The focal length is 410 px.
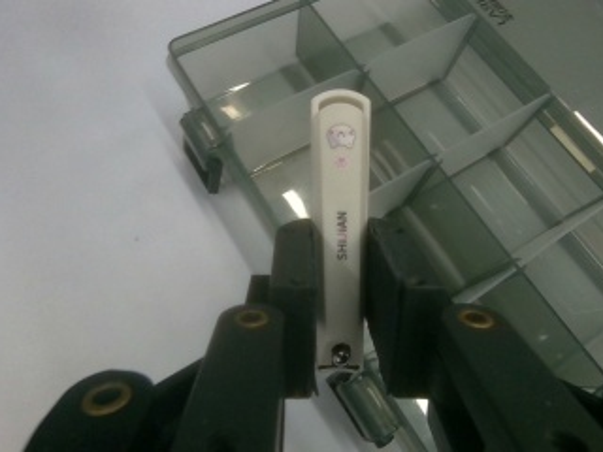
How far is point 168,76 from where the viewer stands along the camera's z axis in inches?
8.12

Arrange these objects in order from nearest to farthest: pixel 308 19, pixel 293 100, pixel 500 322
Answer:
pixel 500 322 → pixel 293 100 → pixel 308 19

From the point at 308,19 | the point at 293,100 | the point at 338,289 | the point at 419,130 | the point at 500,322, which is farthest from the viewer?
the point at 419,130

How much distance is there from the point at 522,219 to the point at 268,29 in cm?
14.7

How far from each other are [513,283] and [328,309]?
8.9cm

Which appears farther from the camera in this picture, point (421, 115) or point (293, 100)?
point (421, 115)

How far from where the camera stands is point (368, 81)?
164mm

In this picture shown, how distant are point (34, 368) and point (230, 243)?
0.088 m

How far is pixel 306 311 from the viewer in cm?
7.3

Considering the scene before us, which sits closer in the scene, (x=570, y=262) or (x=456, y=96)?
(x=570, y=262)

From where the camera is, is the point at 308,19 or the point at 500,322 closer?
the point at 500,322

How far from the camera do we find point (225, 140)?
0.492ft

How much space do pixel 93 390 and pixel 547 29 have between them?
0.282 metres

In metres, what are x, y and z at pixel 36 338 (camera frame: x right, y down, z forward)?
(-0.104, 0.044, 0.160)

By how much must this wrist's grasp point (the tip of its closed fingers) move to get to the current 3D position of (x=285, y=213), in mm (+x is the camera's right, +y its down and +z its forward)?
(-16, -12, 72)

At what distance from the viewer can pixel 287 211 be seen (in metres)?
0.185

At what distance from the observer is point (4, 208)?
0.176m

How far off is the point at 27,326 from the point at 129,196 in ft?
0.214

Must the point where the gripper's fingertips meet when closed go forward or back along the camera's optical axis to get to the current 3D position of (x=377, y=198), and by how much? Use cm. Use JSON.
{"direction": "forward", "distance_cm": 4.3}

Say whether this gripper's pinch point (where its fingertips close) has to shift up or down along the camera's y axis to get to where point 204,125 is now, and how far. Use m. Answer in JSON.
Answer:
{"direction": "up", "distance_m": 0.045}

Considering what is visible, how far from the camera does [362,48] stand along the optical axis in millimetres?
222

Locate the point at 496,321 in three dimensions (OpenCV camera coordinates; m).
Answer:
(0.032, 0.016, 0.068)

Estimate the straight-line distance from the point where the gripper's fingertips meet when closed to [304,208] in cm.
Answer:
7.6

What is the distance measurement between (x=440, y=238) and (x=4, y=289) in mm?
182

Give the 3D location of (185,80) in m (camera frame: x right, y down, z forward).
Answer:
(-0.044, -0.056, 0.157)

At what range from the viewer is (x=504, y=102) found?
0.193 meters

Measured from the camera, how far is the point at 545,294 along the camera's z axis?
18.3cm
